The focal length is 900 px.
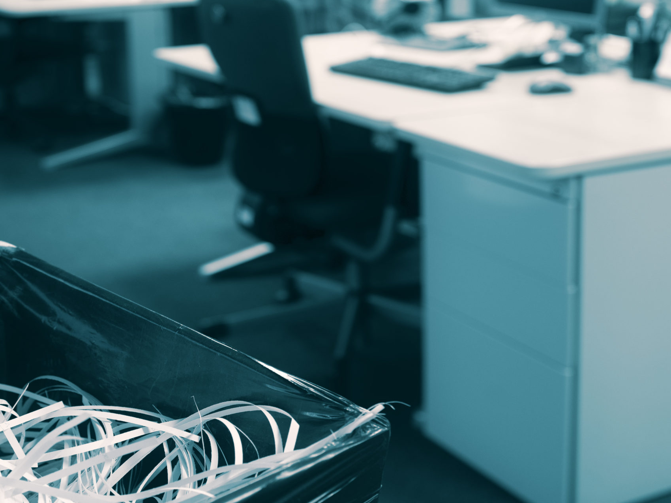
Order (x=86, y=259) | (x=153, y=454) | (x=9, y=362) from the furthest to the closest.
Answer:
(x=86, y=259) → (x=9, y=362) → (x=153, y=454)

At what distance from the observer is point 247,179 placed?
212 centimetres

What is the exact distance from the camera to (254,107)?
6.71 ft

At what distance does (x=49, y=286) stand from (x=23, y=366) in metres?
0.10

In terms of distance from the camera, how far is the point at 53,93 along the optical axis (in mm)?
5175

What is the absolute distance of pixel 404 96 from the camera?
1935 mm

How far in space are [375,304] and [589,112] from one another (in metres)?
0.77

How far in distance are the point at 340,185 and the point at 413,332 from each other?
20.6 inches

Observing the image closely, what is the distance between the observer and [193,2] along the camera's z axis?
13.1 feet

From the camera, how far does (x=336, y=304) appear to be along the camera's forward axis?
241cm

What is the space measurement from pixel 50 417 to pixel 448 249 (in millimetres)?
1131

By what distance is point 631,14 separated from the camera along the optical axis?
2.86 meters

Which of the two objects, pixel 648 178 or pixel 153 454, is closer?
pixel 153 454

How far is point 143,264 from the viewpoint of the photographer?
2880 mm

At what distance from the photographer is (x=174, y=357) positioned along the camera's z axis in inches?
27.2

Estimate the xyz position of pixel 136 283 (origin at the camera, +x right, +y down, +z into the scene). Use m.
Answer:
(-0.61, 0.10, 2.71)

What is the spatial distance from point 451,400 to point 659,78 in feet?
2.80

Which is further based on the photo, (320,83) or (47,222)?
(47,222)

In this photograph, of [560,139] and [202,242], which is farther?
[202,242]

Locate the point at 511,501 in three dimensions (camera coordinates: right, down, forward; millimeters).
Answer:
(324, 460, 1664)

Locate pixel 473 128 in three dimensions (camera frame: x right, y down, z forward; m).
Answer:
(0.25, -0.22, 1.62)

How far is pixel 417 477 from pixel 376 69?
964 millimetres

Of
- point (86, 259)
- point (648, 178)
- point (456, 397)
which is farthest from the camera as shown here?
point (86, 259)
